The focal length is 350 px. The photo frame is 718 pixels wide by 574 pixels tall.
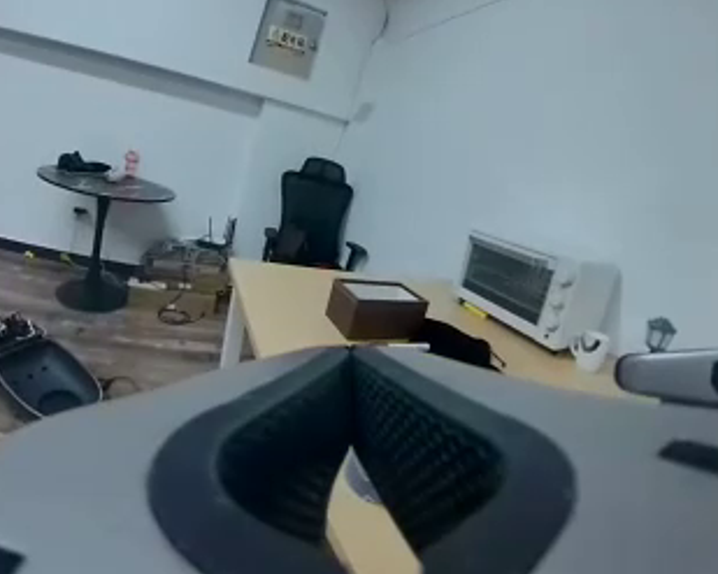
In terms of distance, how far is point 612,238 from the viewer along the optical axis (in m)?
0.995

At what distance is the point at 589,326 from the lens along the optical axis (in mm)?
966

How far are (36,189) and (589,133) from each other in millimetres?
3041

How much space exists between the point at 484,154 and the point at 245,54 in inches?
66.79

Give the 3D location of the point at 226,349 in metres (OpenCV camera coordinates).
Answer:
(-0.417, 0.214, 1.122)

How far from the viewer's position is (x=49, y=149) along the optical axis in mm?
1678

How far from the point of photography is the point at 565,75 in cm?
105.3

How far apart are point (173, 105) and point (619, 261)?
2.507 metres

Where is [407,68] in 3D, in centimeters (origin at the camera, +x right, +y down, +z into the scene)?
(33.5, -137.0, 192.0)

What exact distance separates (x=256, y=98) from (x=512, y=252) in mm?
2003

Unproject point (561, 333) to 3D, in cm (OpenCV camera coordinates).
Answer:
(52.9, 14.6, 89.9)

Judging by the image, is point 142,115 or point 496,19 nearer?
point 496,19

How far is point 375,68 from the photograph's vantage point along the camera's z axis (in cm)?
221.1

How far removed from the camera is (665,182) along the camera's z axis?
2.713 ft

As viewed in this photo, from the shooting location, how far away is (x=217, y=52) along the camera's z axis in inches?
70.97

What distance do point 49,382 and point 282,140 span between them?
6.418 feet

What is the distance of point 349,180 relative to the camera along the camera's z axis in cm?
249.6

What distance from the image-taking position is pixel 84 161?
1.668 metres

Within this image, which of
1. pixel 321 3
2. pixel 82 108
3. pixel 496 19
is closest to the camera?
pixel 496 19

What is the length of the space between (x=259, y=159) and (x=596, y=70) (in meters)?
2.058

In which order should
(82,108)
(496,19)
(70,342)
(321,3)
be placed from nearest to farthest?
(496,19), (70,342), (82,108), (321,3)

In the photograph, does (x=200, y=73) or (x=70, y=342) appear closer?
(x=70, y=342)
